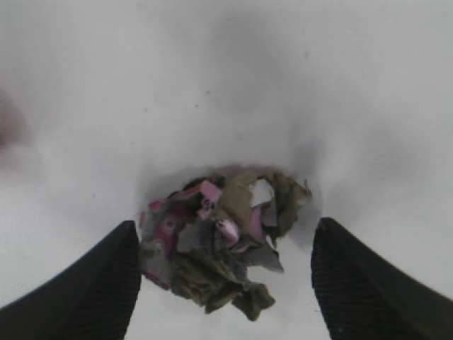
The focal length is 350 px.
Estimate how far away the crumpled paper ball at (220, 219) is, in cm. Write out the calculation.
Actual size ≈ 4.4 cm
Opposite edges: (192, 300), (239, 167)
Apparent size = √((239 - 192)² + (300 - 167)²) = 141 px
Distance from the camera = focal length × actual size / apparent size = 350 × 4.4 / 141 = 10.9 cm
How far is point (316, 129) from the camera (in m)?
0.107
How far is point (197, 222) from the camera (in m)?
0.105
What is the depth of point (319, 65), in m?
0.099
